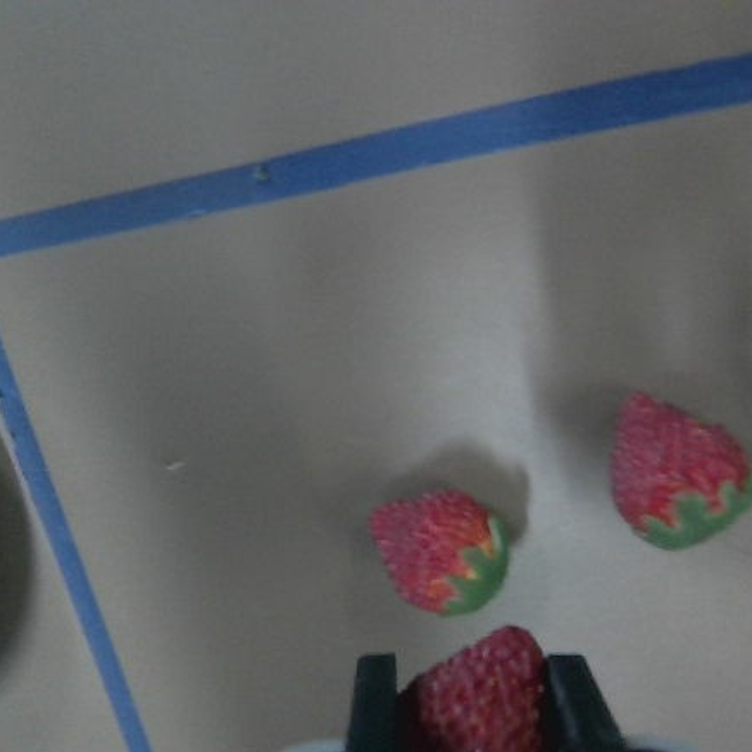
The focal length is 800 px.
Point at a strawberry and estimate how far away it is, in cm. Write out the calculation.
Pixel: (682, 482)
Edges: (613, 452), (744, 510)
Apparent size = sqrt((744 - 613)^2 + (510 - 452)^2) = 143 px
Actual size: about 3.0 cm
Depth = focal length * actual size / apparent size = 800 * 3.0 / 143 = 16.8 cm
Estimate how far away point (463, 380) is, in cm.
20.5
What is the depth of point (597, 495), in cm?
20.7
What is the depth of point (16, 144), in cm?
21.3
